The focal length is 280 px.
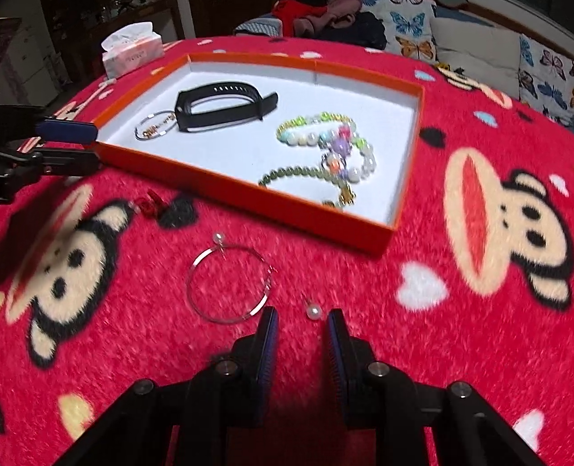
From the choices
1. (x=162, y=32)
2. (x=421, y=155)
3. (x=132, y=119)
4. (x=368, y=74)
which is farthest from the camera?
(x=162, y=32)

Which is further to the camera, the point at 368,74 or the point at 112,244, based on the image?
the point at 368,74

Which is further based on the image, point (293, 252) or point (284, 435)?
point (293, 252)

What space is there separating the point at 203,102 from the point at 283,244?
7.90 inches

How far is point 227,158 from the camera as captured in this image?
0.690 feet

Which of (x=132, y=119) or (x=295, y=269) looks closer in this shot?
(x=295, y=269)

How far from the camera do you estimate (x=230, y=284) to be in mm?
153

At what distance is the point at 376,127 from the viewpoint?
0.742 feet

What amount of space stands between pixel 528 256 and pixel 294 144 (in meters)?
0.203

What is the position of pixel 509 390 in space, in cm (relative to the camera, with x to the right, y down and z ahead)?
(12.3, 8.7, 9.6)

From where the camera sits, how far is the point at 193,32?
200.4 centimetres

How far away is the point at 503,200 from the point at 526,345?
12.0 centimetres

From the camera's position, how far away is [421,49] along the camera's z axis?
116.3 centimetres

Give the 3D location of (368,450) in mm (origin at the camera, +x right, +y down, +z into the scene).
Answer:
(36, 101, 95)

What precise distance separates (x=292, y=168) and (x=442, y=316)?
142 mm

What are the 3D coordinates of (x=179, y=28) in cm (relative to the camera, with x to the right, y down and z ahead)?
(-105.1, -196.8, 196.0)

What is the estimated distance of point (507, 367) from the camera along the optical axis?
0.344ft

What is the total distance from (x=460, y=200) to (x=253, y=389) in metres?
0.192

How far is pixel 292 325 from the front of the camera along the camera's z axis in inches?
5.40

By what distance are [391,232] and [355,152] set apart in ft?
0.318

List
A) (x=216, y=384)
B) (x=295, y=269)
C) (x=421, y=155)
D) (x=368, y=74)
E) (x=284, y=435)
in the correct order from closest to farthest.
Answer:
1. (x=216, y=384)
2. (x=284, y=435)
3. (x=295, y=269)
4. (x=421, y=155)
5. (x=368, y=74)

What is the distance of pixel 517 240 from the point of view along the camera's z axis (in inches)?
6.01

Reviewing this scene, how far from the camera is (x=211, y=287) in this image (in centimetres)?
15.3
